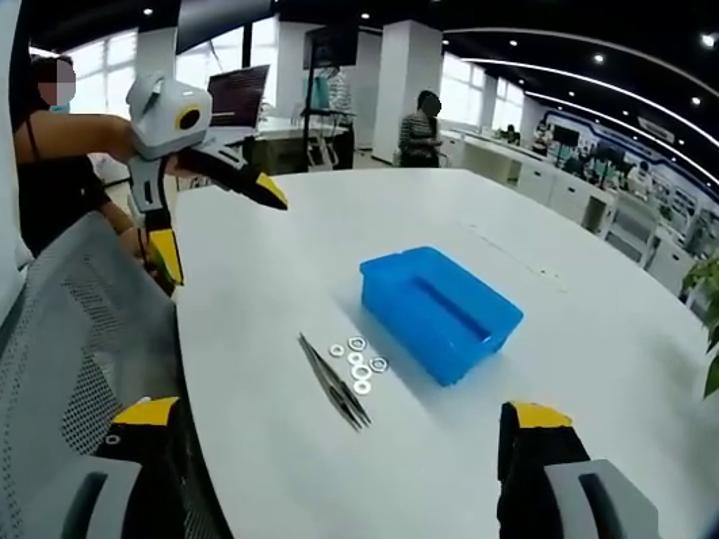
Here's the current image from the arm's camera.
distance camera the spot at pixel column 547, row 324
34.9 centimeters.

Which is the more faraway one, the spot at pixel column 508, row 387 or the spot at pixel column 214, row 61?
The spot at pixel column 214, row 61.

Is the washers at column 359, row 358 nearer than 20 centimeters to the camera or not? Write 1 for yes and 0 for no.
0

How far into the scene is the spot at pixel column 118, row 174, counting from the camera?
297.2 centimeters.

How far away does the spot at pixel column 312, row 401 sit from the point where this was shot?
23.0 centimeters.

